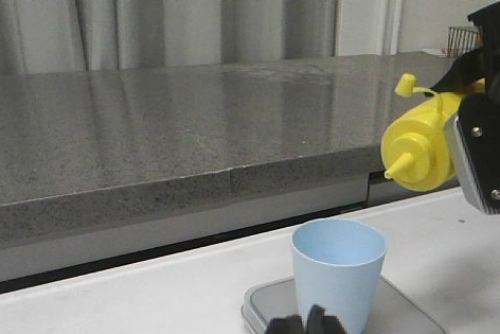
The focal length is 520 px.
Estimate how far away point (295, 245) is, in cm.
41.5
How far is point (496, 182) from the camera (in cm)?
33.6
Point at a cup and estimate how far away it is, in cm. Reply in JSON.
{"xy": [338, 253], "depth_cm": 44.9}
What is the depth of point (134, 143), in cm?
66.6
